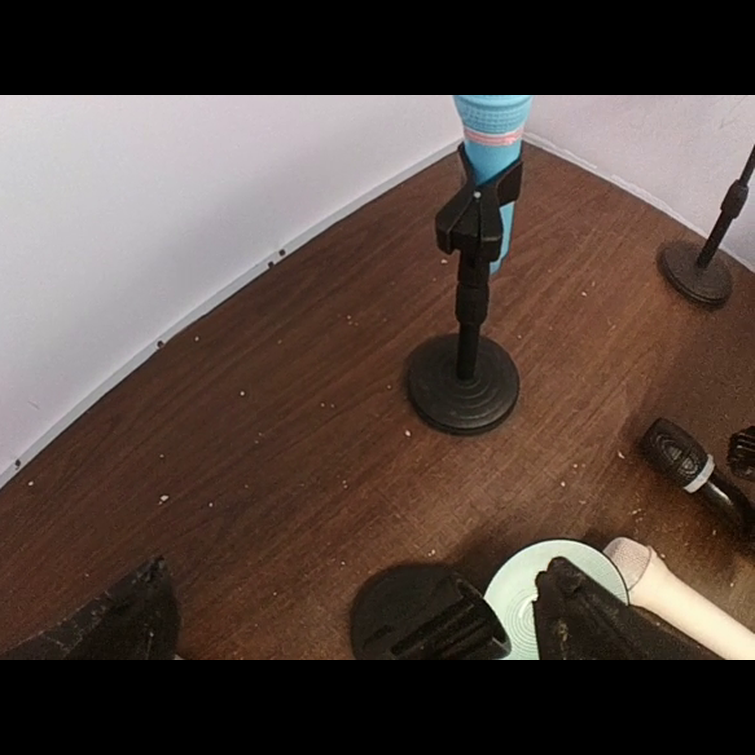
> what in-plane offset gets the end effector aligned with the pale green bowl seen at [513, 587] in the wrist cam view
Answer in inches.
Adjust 5 inches to the right and 7 inches down.
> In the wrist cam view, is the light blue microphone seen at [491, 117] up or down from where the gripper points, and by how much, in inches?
Roughly 5 inches up.
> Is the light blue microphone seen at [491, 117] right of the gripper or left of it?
That's right.
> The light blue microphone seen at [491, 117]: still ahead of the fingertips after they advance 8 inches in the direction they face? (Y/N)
N
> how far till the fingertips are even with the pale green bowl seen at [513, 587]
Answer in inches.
5 inches in the pointing direction.
